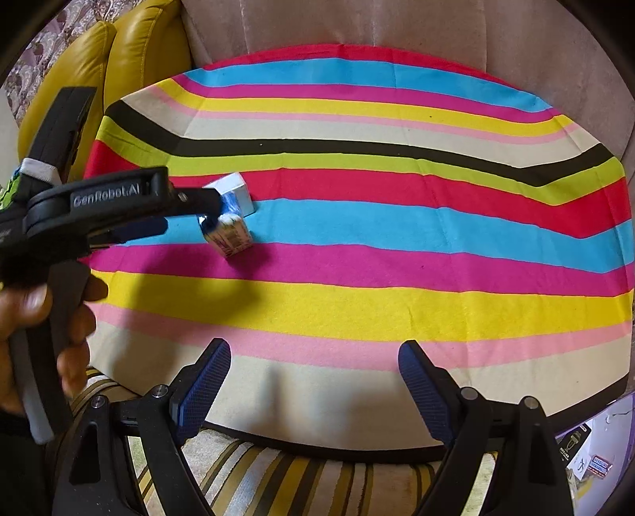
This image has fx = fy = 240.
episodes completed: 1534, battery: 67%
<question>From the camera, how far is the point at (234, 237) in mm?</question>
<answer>195</answer>
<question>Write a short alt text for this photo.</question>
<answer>A black gripper holds a small item above a colourful striped cloth.</answer>
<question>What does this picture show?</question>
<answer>A hand-held black gripper is holding a small white and tan item over a brightly striped cloth surface, with yellow padded upholstery behind it and two more gripper fingers at the bottom edge.</answer>
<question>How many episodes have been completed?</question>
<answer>1534 episodes</answer>
